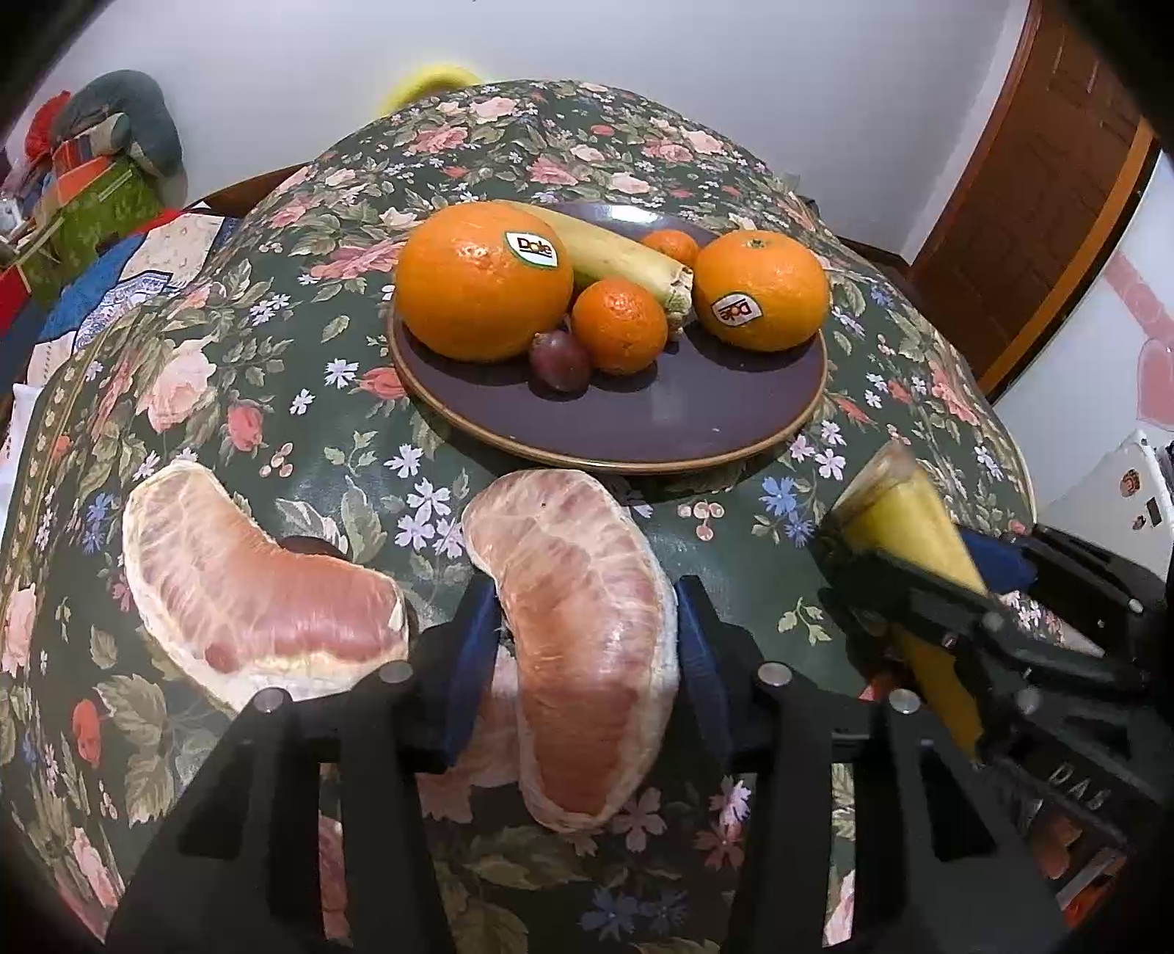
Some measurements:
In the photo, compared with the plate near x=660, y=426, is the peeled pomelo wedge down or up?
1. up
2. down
2.
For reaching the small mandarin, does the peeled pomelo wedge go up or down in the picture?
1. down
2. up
2.
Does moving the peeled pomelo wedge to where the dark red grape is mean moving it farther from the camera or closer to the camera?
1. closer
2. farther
2.
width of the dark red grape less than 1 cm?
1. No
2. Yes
1.
